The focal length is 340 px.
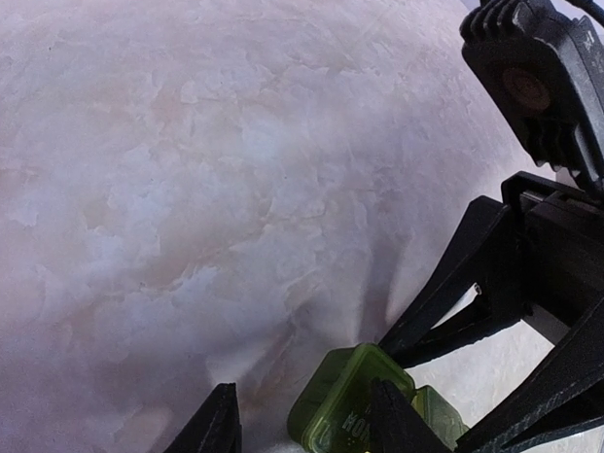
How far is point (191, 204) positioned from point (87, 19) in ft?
0.34

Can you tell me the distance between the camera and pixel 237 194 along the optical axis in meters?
0.12

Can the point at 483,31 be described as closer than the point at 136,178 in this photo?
Yes

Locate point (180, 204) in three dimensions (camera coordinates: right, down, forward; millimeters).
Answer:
(-42, -8, 113)

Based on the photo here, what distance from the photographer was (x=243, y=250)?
119 mm

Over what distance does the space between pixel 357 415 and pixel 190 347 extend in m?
0.06

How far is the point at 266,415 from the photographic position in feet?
0.34

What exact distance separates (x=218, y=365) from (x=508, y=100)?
0.12m

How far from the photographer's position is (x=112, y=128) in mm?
108

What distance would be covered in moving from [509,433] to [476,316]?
0.07 metres

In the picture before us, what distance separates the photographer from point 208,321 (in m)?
0.10

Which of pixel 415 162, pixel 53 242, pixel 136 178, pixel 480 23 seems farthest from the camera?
pixel 415 162

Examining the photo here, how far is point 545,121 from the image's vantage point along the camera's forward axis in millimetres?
73

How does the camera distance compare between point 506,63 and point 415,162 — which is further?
point 415,162

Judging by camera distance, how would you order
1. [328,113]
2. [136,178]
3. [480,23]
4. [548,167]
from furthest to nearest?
[548,167], [328,113], [136,178], [480,23]

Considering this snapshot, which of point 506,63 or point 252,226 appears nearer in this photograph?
point 506,63

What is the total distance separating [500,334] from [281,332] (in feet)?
0.49

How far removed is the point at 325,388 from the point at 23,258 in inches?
3.99

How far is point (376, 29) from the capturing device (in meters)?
0.23

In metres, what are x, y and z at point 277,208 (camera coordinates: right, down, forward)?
(-0.009, -0.007, 0.132)

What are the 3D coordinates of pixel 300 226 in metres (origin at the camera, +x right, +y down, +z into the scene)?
(-0.001, 0.000, 0.134)

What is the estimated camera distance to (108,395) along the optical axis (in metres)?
0.08

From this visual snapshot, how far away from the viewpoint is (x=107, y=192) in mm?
101
